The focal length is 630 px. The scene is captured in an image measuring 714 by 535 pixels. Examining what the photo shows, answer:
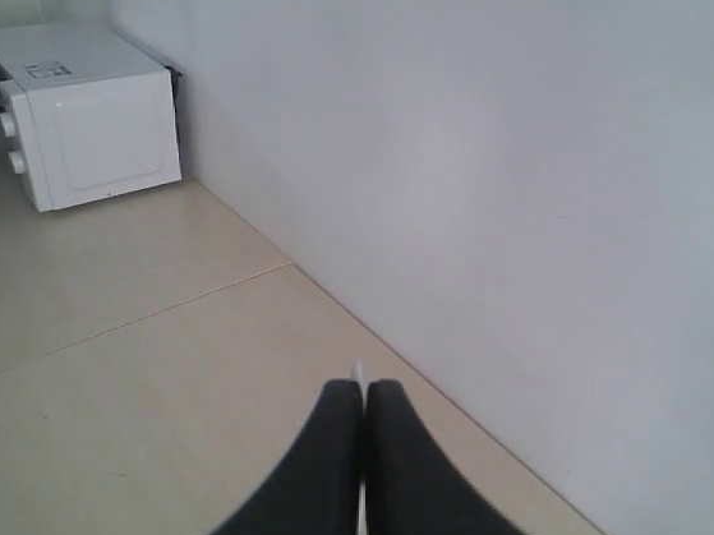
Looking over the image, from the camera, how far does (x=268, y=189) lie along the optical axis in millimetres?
1181

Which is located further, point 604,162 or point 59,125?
point 59,125

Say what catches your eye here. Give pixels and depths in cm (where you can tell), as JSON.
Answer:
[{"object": "white box-like appliance", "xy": [82, 116], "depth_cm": 121.2}, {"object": "cable", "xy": [358, 370]}]

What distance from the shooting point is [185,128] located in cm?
140.0

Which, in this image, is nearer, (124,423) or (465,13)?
(465,13)

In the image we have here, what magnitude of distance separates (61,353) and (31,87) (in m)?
0.52

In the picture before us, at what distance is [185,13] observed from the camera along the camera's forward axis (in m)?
1.20

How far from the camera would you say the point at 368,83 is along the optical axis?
2.775 ft

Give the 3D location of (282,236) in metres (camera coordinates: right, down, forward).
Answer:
(-0.141, -0.058, 1.196)

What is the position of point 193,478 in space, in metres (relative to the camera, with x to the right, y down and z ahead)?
(-0.203, 0.262, 0.797)

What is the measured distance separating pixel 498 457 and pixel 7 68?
1.15 m

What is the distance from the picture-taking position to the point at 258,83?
1081 mm

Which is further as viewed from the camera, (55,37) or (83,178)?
(55,37)

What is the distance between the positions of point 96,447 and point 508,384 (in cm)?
53.8

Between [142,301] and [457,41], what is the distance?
680 mm

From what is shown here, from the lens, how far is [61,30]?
1.47 m

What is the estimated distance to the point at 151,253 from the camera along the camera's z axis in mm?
1190

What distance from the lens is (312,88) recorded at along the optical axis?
957mm
